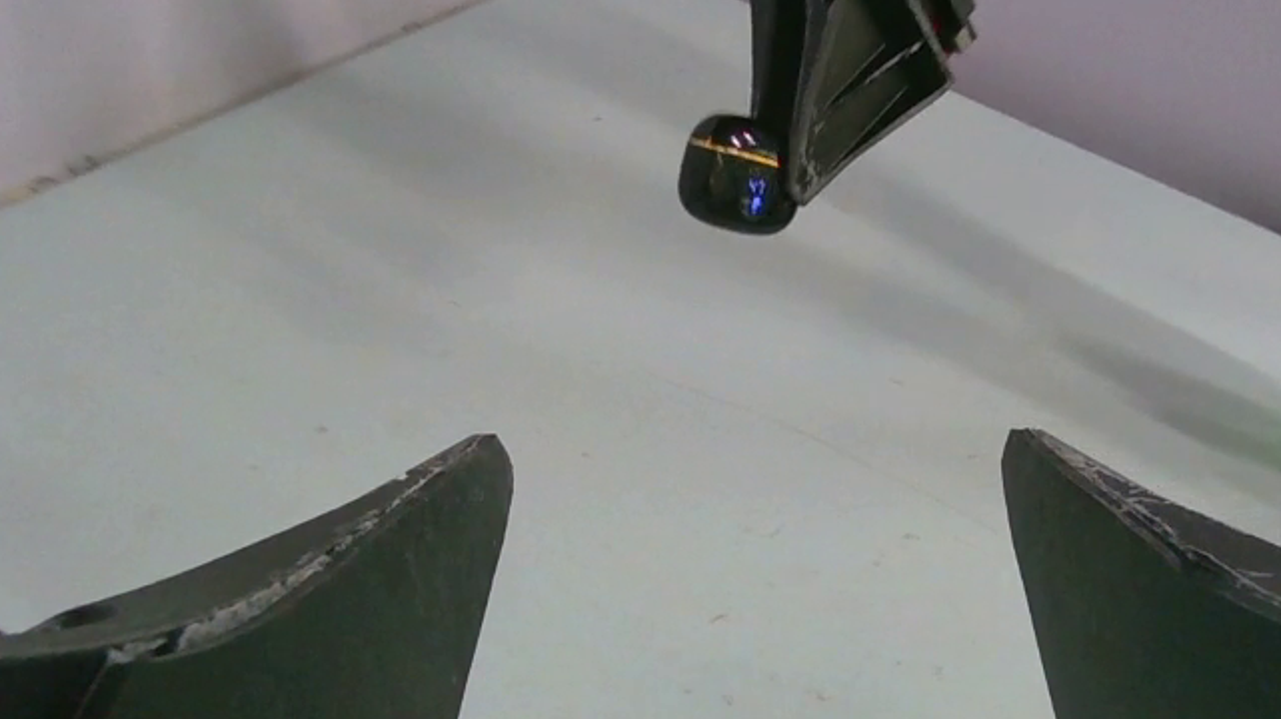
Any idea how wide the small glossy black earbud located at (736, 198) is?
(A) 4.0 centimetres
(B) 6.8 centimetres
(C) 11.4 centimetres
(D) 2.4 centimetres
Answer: A
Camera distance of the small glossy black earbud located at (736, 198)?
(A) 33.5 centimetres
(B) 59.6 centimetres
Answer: A
